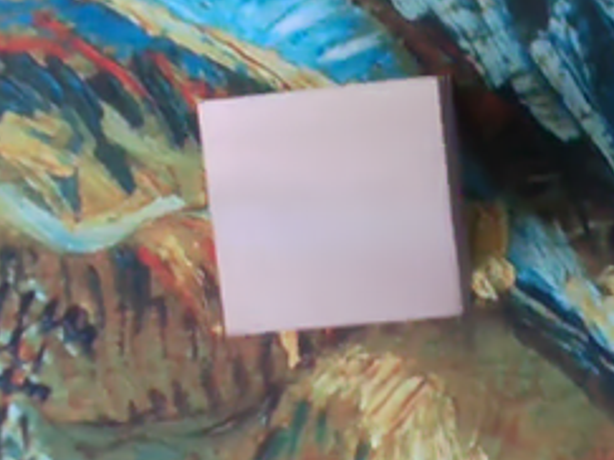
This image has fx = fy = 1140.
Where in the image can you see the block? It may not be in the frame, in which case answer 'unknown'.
(332, 208)

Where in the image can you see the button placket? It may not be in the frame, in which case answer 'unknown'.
unknown

